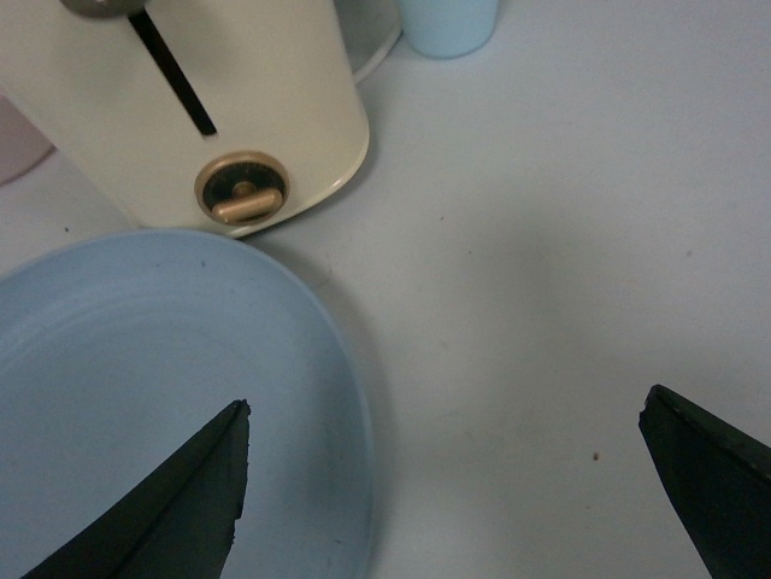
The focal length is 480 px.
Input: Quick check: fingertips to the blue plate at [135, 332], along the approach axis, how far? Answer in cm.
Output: 11.0 centimetres.
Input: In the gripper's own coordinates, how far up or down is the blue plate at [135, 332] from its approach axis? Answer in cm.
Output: 5.8 centimetres down.
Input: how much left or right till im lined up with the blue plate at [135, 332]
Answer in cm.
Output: 12.7 centimetres left.
